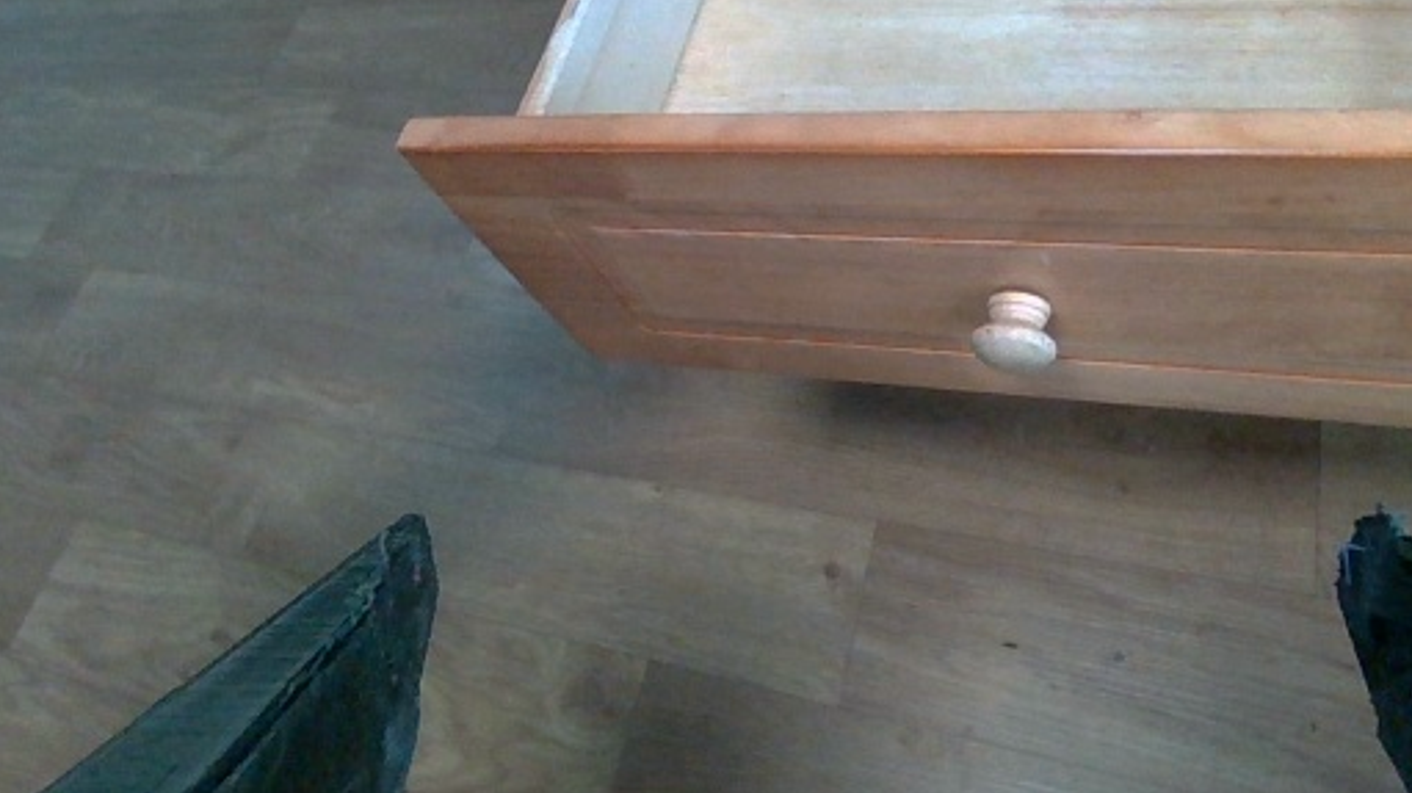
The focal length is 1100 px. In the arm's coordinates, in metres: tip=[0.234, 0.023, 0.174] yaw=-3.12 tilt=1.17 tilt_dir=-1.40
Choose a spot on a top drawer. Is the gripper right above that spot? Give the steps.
Top drawer: at (996, 131)
Where the gripper would land: below the image
Offset right in the image ~ 0.011 m
Offset up in the image ~ 0.148 m
Image right, in the arm's axes = (cos(yaw), sin(yaw)) = (cos(-3.12), sin(-3.12)) = (-1.000, -0.022)
Image up, in the arm's axes = (-sin(yaw), cos(yaw)) = (0.022, -1.000)
Move = offset right * image right + offset up * image up = 0.011 * (-1.000, -0.022) + 0.148 * (0.022, -1.000) = (-0.008, -0.148) m
New position = tip + move = (0.234, 0.023) + (-0.008, -0.148) = (0.226, -0.125) m
Length of the move = sqrt((-0.008)**2 + (-0.148)**2) = 0.148 m
Lined up (within 0.02 m)? 0.148 >= 0.02, so no
